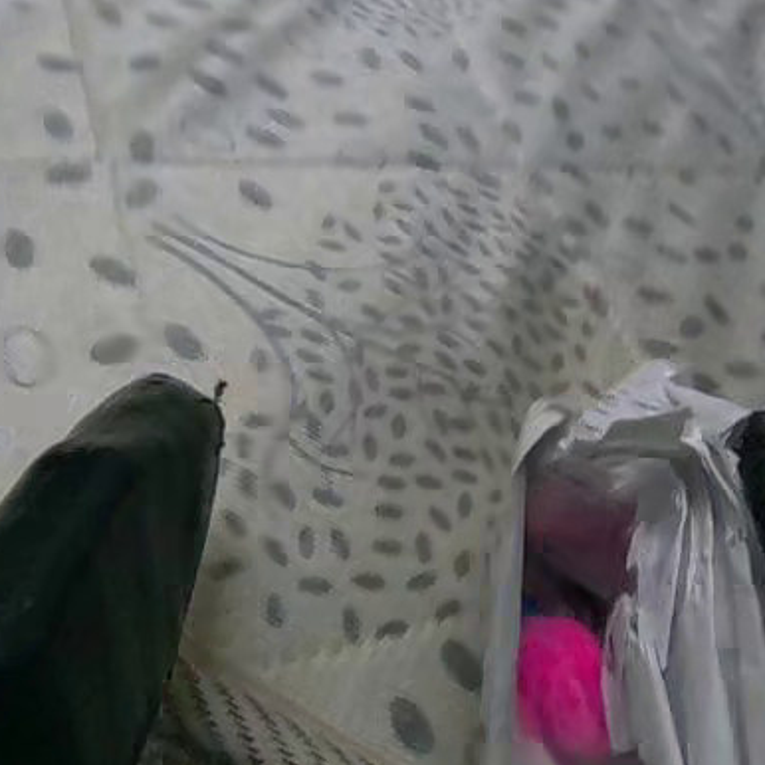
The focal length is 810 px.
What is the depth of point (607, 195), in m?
0.202
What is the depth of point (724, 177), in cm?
22.5
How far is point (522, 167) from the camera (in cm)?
19.7
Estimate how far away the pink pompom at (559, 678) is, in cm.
10.2
